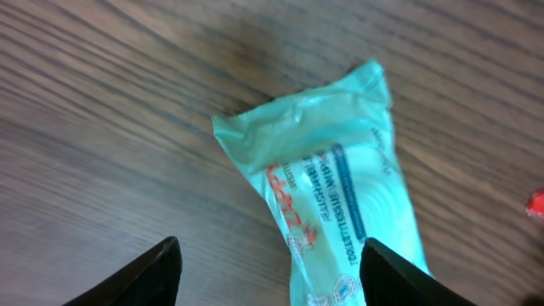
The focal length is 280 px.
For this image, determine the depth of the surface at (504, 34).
0.134 m
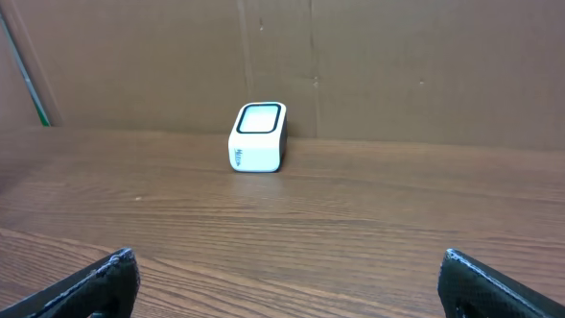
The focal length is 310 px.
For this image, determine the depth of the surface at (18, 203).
0.521 m
